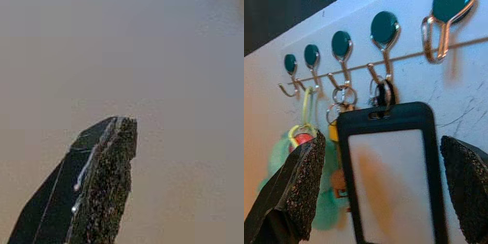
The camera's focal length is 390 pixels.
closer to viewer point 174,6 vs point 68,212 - Point 68,212.
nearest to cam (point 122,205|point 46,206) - Point 46,206.
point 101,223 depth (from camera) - 3.6 inches.
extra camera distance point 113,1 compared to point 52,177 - 4.7 inches.
